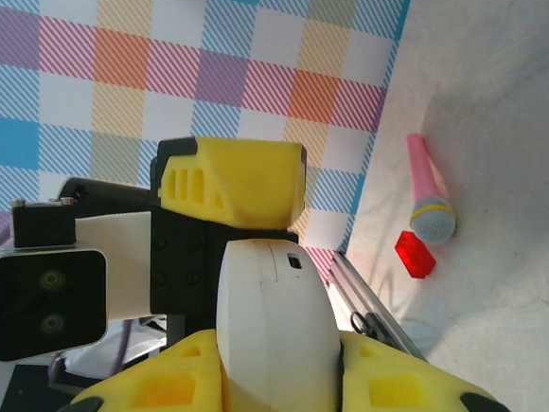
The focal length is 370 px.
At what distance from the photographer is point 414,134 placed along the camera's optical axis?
0.534 meters

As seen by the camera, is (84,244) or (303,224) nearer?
(84,244)

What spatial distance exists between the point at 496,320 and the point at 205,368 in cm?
38.4

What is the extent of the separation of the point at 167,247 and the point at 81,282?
37 mm

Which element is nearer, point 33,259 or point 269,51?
point 33,259

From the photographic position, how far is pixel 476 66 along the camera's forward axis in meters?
0.448

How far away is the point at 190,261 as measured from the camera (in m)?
0.171

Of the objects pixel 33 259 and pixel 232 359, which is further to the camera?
pixel 33 259

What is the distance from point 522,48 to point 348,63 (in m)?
0.358

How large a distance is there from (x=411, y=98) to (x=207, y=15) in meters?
0.373

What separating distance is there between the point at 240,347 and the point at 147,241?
0.384 ft

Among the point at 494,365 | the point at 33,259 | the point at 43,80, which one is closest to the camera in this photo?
the point at 33,259

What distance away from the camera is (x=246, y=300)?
0.082 meters

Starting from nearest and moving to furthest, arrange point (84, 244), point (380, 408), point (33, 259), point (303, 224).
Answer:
point (380, 408), point (33, 259), point (84, 244), point (303, 224)

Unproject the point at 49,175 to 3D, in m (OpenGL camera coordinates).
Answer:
(-0.416, 0.056, -0.684)

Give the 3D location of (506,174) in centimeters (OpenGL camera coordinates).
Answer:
(23.8, 3.2, -37.9)

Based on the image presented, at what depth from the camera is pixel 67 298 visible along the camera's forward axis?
14.8cm

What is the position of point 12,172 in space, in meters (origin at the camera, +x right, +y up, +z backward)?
(-0.479, 0.061, -0.674)

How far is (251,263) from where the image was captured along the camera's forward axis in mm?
92

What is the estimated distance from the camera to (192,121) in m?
0.694

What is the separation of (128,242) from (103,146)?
578 millimetres

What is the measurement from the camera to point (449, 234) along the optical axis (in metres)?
0.434

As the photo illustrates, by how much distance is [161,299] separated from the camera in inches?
6.71
